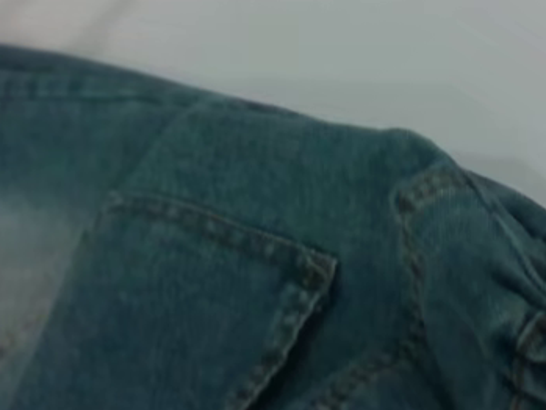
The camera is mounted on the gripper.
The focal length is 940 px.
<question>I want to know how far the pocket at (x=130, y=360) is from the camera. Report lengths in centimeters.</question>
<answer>Roughly 31.2 centimeters.</answer>
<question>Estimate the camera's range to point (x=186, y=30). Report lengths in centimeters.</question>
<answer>Roughly 44.1 centimeters.</answer>
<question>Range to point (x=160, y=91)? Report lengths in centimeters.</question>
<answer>Roughly 39.4 centimeters.</answer>
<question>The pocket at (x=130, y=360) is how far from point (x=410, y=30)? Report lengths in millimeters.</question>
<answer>Roughly 168 millimeters.</answer>
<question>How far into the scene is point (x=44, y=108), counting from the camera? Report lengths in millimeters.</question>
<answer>Roughly 416 millimeters.</answer>
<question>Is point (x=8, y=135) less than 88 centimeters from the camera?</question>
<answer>Yes.</answer>
